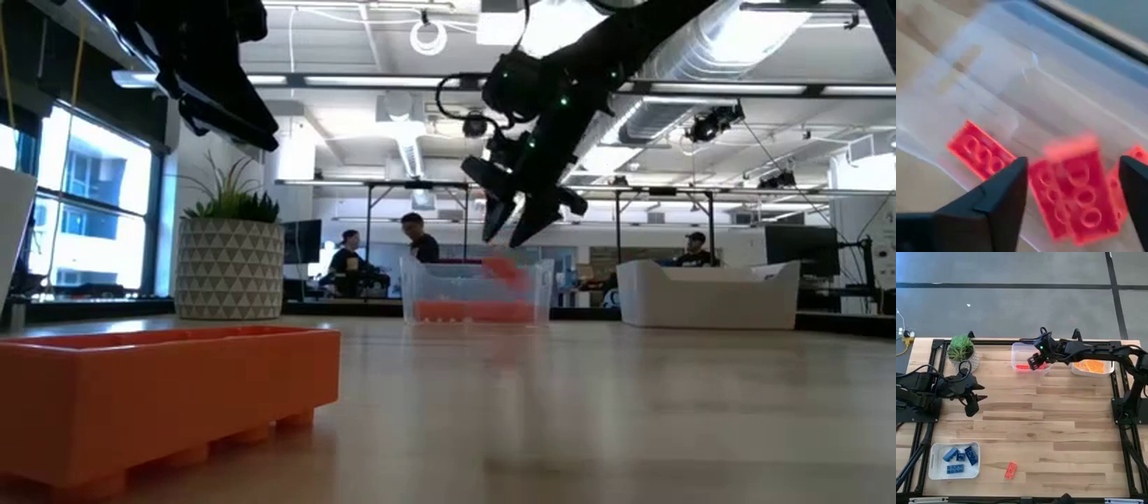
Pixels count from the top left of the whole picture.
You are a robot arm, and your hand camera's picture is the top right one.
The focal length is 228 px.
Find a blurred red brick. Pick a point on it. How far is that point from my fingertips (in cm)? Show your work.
Where the fingertips would meet: pixel (1075, 164), depth: about 10.9 cm
Blurred red brick: pixel (1072, 183), depth: about 14.8 cm
Ahead = object depth - fingertip depth = 14.8 - 10.9 = 3.9 cm
Right of the fingertips: about 0.2 cm
Down from the fingertips: about 1.9 cm
Total distance = sqrt(ahead^2 + right^2 + down^2) = sqrt(3.9^2 + 0.2^2 + 1.9^2) = 4.3 cm
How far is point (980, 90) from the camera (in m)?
0.25
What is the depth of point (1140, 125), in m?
0.22
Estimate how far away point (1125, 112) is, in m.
0.23
